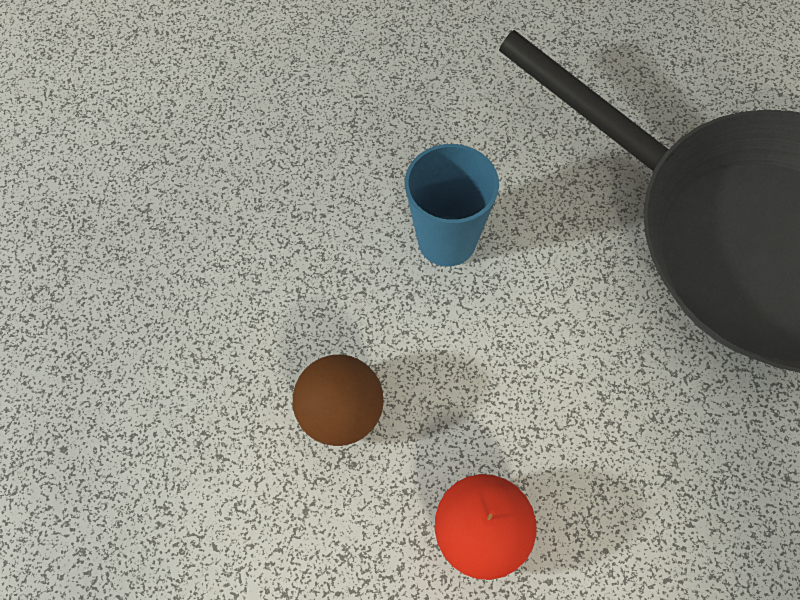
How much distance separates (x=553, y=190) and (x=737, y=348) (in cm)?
20.7

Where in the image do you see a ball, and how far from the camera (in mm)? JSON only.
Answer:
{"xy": [337, 400], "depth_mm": 525}

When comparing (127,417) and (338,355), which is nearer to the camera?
(338,355)

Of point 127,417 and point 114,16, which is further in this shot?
point 114,16

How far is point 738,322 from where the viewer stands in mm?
611

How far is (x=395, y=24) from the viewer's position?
2.483 feet

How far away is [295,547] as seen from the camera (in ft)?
1.79

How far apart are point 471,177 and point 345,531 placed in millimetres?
287

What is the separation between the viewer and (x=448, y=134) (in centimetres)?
69.9

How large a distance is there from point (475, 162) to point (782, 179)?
0.29 metres

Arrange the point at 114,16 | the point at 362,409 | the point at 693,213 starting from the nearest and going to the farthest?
the point at 362,409, the point at 693,213, the point at 114,16

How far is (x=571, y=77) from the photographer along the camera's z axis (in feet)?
2.11

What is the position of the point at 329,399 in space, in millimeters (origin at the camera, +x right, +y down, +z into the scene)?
(-49, 69, 525)

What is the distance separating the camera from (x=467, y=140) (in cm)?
69.6

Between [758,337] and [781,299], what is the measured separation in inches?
1.64

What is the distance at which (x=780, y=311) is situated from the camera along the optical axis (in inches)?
24.18

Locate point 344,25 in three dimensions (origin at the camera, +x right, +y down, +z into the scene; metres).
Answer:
(-0.055, -0.273, 0.758)

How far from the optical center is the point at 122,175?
686 mm
